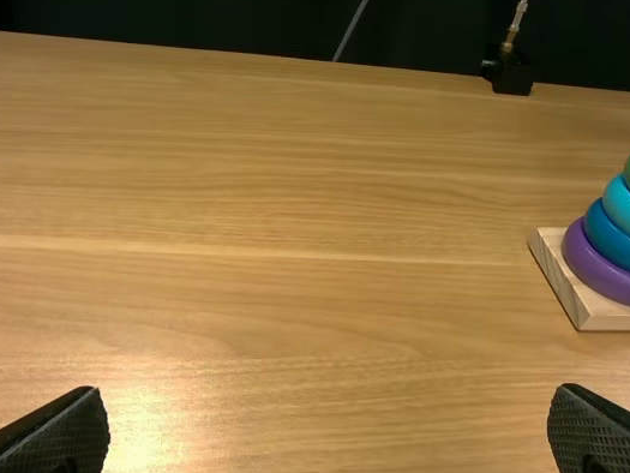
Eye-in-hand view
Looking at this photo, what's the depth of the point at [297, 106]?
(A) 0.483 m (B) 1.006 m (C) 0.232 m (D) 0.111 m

A

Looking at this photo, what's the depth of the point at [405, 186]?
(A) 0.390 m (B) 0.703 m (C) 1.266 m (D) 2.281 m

A

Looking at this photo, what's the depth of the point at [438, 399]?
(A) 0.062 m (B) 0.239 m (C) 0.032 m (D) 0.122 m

B

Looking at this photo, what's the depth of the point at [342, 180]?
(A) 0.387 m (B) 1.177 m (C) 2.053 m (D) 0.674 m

A

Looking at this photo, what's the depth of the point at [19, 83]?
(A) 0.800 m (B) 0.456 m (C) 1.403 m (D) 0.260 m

B

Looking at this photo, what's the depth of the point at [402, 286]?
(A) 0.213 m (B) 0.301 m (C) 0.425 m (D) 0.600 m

B

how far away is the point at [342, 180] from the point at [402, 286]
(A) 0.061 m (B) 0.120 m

B

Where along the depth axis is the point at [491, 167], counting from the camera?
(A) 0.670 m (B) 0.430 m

B

